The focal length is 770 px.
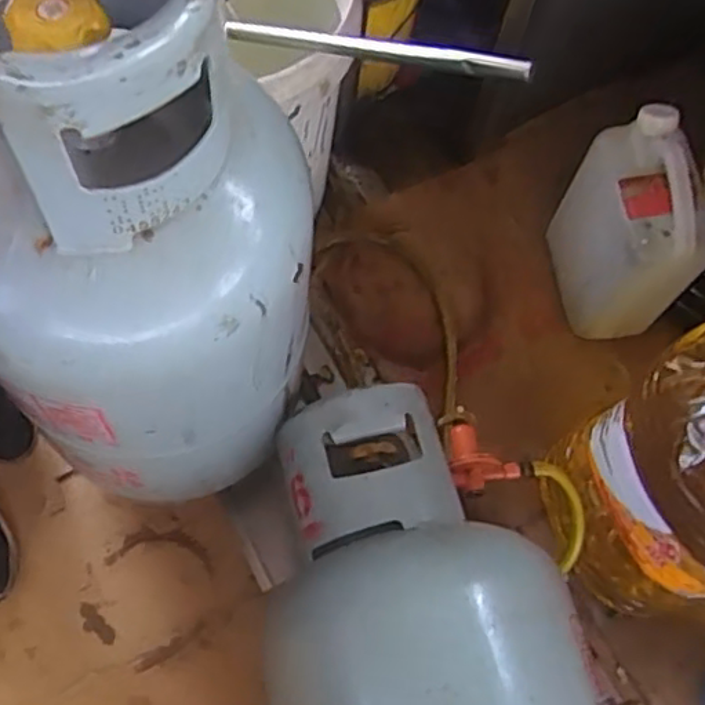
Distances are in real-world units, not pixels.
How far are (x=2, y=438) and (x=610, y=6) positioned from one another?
3.534 ft

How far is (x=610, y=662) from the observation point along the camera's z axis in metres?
0.93

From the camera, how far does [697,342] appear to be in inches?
29.66

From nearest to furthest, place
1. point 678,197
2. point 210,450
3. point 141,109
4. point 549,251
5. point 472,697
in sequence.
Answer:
point 141,109
point 472,697
point 210,450
point 678,197
point 549,251

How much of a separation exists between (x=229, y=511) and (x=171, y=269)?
1.743 feet

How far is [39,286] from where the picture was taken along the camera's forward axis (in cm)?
52.9

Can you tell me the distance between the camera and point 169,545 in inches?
37.69

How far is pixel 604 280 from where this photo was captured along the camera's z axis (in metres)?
0.98

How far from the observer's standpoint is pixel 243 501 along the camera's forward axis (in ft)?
3.29

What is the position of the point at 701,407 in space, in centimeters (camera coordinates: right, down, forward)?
(29.6, 4.8, 67.1)

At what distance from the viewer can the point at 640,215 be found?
0.91m

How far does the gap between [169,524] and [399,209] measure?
1.910ft

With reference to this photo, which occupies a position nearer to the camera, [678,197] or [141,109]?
[141,109]

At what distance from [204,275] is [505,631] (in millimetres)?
383

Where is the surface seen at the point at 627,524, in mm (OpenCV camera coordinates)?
(289, 182, 822)

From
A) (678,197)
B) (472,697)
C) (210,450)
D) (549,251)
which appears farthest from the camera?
(549,251)

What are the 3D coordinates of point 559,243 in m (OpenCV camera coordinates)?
(0.279, -0.147, 1.070)

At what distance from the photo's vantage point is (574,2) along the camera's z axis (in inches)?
45.78

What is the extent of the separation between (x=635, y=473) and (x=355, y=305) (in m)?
0.48

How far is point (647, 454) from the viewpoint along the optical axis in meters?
0.74

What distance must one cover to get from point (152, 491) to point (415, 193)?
2.097ft

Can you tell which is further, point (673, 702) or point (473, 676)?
point (673, 702)

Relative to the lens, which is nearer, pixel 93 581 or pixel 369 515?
pixel 369 515
